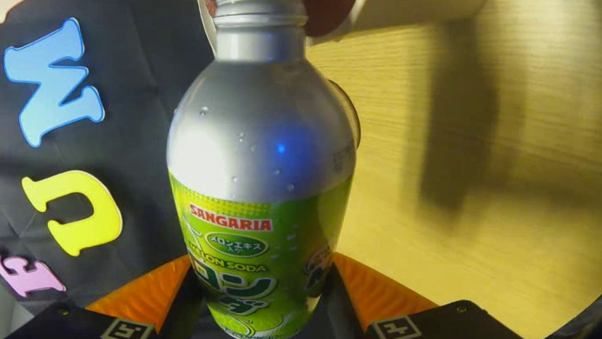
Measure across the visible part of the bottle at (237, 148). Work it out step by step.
Real size ~ 5.7 cm
Edges: (168, 133), (352, 174)
Size in pixels = sqrt((352 - 168)**2 + (174 - 133)**2) = 189 px
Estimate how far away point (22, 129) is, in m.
0.636
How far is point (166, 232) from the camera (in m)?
0.799
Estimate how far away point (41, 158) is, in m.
0.669
